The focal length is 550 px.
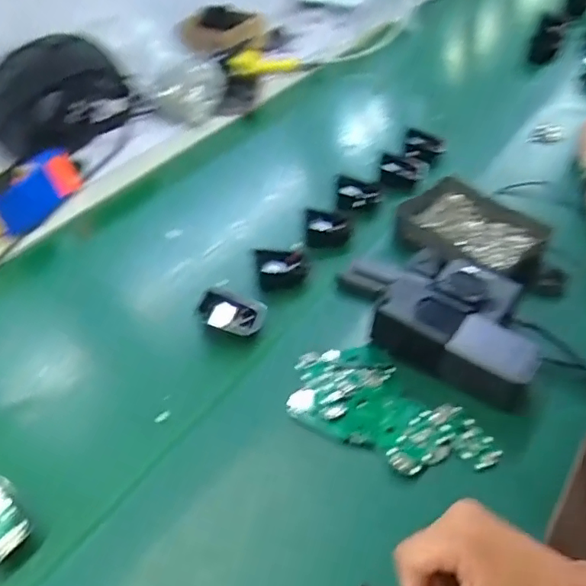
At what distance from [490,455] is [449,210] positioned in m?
0.347

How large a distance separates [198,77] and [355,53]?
340 mm

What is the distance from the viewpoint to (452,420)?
50.7cm

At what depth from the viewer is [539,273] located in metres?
0.643

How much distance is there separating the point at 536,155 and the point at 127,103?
0.726 m

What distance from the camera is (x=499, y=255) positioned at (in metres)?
0.649

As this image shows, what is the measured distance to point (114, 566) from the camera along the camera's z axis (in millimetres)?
465

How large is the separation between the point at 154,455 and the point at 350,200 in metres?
0.757

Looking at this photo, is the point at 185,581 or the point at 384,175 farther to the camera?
the point at 384,175

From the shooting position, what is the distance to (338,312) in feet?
2.055

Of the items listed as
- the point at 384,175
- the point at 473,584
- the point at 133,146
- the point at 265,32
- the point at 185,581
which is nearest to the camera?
the point at 473,584

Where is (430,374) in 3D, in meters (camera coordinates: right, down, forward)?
(0.139, 0.082, 0.555)

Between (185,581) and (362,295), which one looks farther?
(362,295)

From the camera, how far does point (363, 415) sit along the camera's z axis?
0.511 metres

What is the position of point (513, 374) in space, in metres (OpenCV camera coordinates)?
(0.202, 0.075, 0.505)

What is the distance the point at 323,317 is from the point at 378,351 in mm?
85

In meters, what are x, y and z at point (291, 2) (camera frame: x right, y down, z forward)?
(-0.005, -0.815, 1.544)

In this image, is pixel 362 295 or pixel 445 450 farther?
pixel 362 295

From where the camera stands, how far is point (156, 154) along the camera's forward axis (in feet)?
3.255

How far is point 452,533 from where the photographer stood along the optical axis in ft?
1.041

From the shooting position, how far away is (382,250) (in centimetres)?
66.7

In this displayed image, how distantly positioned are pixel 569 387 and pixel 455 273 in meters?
0.158

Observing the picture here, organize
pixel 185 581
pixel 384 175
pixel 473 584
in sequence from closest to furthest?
pixel 473 584 → pixel 185 581 → pixel 384 175
